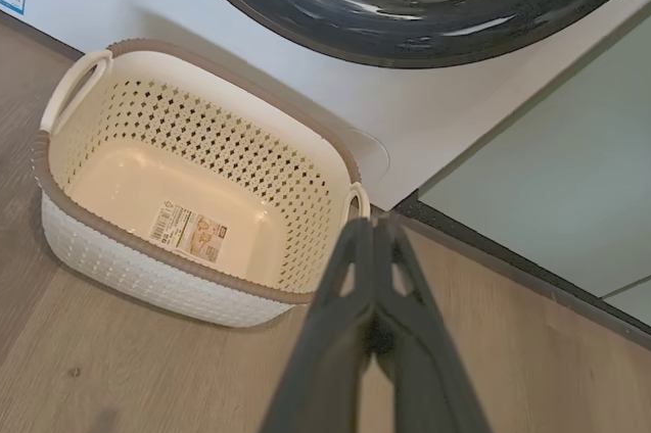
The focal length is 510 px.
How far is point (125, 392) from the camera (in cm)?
45.2
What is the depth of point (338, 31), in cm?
47.3
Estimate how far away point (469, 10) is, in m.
0.447
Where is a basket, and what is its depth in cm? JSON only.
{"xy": [198, 183], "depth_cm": 60.9}
